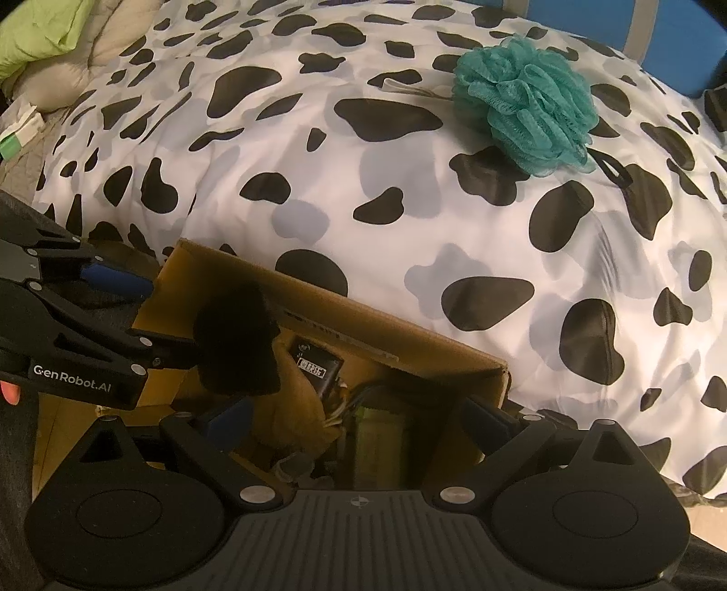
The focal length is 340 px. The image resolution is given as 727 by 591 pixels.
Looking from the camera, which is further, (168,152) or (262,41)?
(262,41)

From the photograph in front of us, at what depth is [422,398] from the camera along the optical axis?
1.033 ft

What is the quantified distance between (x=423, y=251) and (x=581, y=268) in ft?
0.41

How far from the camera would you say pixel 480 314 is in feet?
0.79

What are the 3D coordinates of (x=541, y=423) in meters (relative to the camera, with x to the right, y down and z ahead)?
(0.052, 0.031, 0.083)

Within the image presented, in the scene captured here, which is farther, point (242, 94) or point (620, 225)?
point (242, 94)

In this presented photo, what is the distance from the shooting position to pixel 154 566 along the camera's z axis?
0.110 feet

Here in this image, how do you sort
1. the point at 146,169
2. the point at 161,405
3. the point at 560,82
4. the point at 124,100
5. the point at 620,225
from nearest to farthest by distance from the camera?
the point at 560,82 → the point at 620,225 → the point at 161,405 → the point at 146,169 → the point at 124,100

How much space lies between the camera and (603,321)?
0.688ft

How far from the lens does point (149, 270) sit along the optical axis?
1.271 ft

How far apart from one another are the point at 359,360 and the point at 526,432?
266mm

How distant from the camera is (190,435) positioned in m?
0.07

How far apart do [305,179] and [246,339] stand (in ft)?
0.46

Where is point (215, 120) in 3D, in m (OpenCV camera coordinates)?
(-0.165, -0.224, 0.319)

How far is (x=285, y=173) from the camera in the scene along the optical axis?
27.3 centimetres

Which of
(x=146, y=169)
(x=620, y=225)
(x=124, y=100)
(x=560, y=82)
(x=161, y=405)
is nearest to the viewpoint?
(x=560, y=82)

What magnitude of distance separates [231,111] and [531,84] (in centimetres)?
31.1

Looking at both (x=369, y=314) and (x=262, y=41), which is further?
(x=262, y=41)

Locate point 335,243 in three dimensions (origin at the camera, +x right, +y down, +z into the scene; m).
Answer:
(-0.019, -0.056, 0.261)

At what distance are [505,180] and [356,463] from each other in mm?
282

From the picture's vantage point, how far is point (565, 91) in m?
0.17

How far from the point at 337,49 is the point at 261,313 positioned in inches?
14.77

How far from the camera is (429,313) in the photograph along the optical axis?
25.3 centimetres
